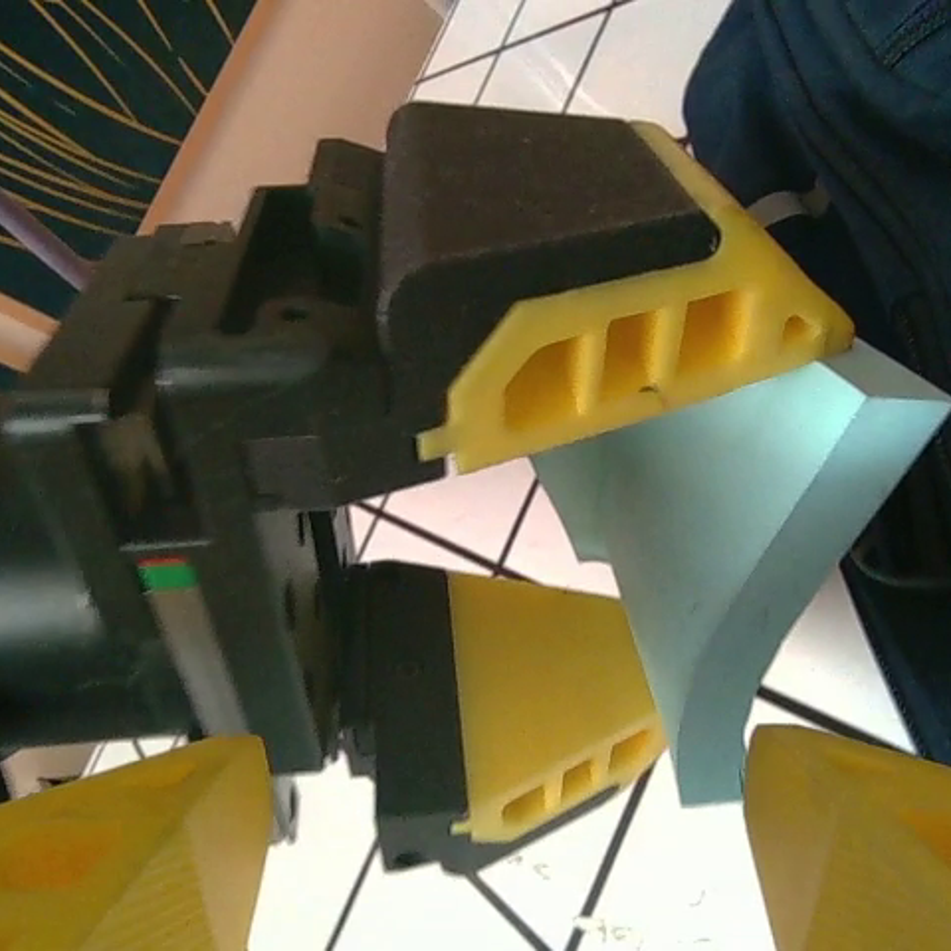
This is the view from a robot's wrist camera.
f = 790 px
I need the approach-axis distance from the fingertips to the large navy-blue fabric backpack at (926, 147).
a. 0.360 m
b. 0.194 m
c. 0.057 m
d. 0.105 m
d.
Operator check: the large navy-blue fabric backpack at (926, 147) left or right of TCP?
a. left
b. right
b.
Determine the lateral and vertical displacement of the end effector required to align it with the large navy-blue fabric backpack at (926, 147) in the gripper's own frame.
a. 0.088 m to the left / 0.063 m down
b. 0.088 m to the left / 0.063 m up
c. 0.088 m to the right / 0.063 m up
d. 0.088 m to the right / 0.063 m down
c.
